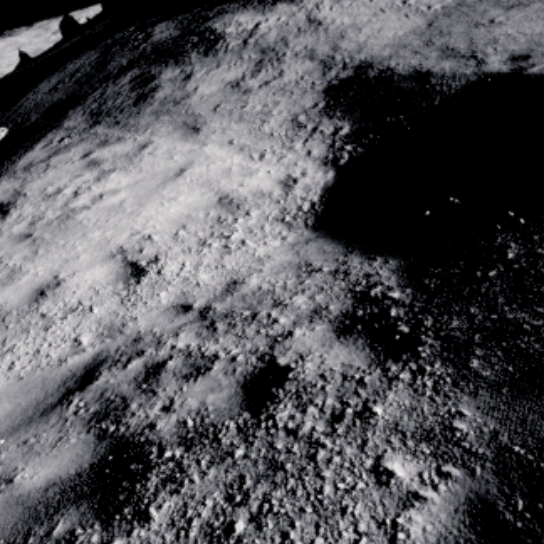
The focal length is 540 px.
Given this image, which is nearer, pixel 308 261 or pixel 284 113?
pixel 308 261

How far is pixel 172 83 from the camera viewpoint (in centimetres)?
1561

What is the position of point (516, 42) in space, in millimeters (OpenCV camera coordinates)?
(5006, -4585, 11023)

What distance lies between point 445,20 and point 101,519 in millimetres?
14458

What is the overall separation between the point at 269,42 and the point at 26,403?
1397cm

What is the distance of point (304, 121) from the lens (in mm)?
11339

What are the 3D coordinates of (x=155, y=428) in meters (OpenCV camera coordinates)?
(-0.80, 1.12, 3.80)

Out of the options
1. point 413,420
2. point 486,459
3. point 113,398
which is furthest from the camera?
point 113,398

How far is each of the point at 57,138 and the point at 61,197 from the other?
4199mm

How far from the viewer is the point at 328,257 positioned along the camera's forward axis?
6.35 m

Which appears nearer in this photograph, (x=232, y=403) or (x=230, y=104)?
(x=232, y=403)

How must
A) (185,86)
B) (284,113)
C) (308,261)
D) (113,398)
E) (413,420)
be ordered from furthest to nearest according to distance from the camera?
(185,86) → (284,113) → (308,261) → (113,398) → (413,420)

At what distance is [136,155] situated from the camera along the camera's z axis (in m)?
11.6

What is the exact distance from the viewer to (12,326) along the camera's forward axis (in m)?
6.36

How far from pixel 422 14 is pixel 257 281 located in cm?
1215

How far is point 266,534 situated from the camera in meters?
2.52

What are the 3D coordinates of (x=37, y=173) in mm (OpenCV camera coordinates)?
(-4500, -1809, 11802)

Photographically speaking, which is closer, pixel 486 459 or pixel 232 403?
pixel 486 459

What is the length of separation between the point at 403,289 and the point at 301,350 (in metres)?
1.22

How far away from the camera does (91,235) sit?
8337mm

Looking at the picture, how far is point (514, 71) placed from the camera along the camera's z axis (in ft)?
30.8

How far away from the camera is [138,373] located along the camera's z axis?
477cm

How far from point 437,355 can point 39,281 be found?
549 centimetres
